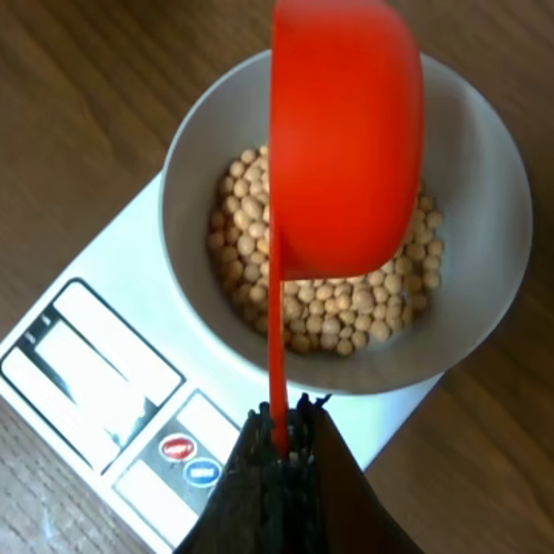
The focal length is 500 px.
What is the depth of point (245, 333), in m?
0.179
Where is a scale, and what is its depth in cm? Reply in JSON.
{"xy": [130, 390], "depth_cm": 21.5}
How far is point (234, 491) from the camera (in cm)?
7.1
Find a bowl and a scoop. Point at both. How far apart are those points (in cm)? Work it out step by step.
Bowl: at (474, 176), depth: about 18.4 cm
Scoop: at (345, 125), depth: about 8.9 cm
Difference across the image: about 6.2 cm
Depth difference = 18.4 - 8.9 = 9.5 cm
Straight-line distance = sqrt(difference across the image^2 + depth difference^2) = sqrt(6.2^2 + 9.5^2) = 11.3 cm
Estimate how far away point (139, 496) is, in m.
0.210
